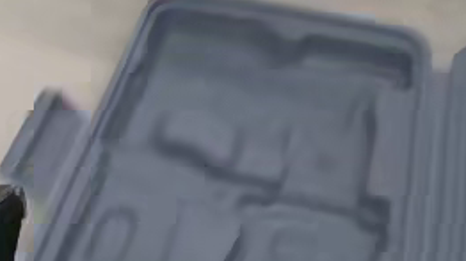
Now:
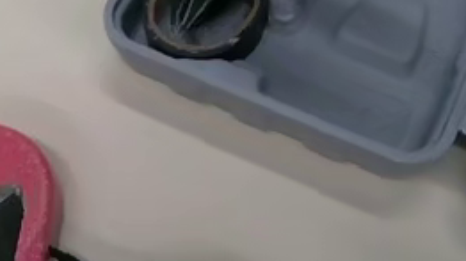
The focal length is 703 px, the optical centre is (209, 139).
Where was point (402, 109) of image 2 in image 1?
out of view
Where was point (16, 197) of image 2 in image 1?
on the gripper
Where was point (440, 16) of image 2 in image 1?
out of view
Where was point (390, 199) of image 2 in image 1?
out of view
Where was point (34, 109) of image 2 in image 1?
out of view
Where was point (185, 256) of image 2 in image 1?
out of view
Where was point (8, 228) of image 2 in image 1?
on the gripper
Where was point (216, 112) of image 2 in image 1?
out of view
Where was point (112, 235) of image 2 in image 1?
out of view
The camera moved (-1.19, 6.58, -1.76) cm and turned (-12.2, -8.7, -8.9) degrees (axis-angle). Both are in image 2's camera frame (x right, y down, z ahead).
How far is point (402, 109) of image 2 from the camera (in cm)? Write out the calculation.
Match in image 1: out of view, so can't triangulate
Depth by eye ≈ 22.5 cm
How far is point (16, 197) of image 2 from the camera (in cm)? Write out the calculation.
Match in image 1: it moves with the camera, so can't triangulate
Depth by eye ≈ 10.1 cm
